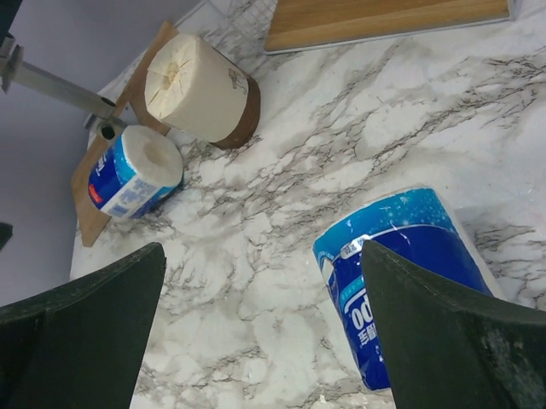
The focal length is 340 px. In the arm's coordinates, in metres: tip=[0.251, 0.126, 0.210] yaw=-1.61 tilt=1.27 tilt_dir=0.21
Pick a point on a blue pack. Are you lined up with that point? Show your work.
Blue pack: pixel (410, 221)
Going straight down, the gripper lands at: (409, 281)
Error right in the image ~ 0.037 m
Error up in the image ~ 0.027 m
Image right, in the arm's axes = (cos(yaw), sin(yaw)) = (cos(-1.61), sin(-1.61)) = (-0.039, -0.999)
Image up, in the arm's axes = (-sin(yaw), cos(yaw)) = (0.999, -0.039)
Move = error right * image right + error up * image up = 0.037 * (-0.039, -0.999) + 0.027 * (0.999, -0.039) = (0.026, -0.038) m
Goal = tip + move = (0.251, 0.126) + (0.026, -0.038) = (0.277, 0.088) m
Distance to move = sqrt(0.026**2 + (-0.038)**2) = 0.046 m
Lined up (within 0.02 m)? 0.046 >= 0.02, so no
